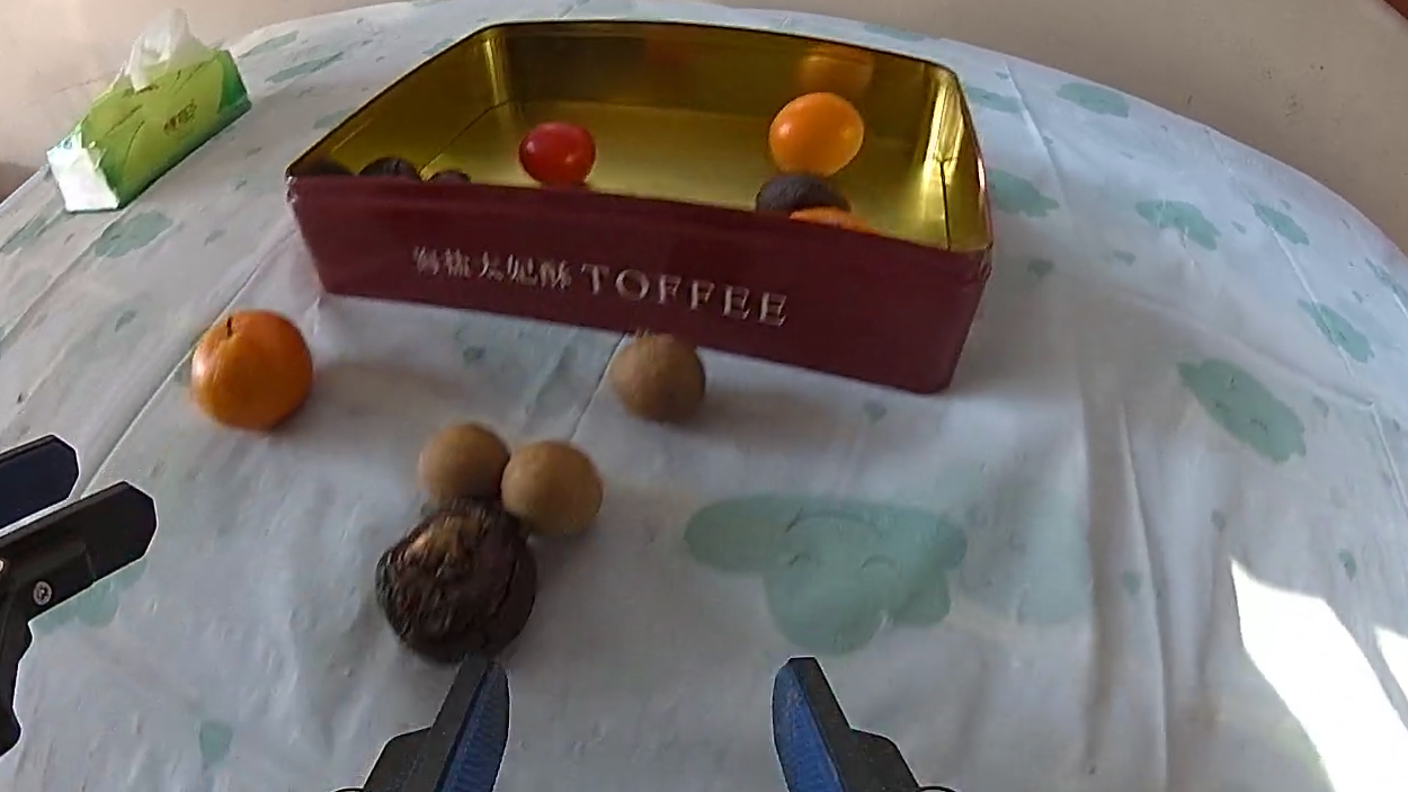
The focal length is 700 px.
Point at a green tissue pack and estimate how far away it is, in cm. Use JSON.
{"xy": [177, 90], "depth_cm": 32.5}
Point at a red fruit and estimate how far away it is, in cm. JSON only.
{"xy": [559, 151], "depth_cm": 24.7}
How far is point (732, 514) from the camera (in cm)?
17.4
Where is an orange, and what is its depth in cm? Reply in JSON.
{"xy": [251, 364], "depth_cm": 18.0}
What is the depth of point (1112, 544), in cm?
16.0
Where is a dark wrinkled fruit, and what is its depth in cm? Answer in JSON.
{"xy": [459, 588], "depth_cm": 14.2}
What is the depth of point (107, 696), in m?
0.147
